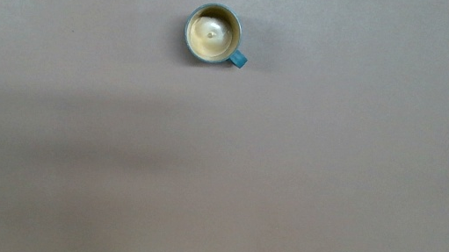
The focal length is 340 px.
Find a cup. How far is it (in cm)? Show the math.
Pixel: (212, 31)
Edges: (208, 3), (218, 62)
Size in the image = sqrt((218 - 208)^2 + (62 - 3)^2) = 60 px
Real size: about 9.3 cm
Distance = focal length * real size / size in the image = 340 * 9.3 / 60 = 52.7 cm
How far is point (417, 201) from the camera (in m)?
0.641
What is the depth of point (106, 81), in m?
0.611
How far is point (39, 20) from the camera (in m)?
0.587
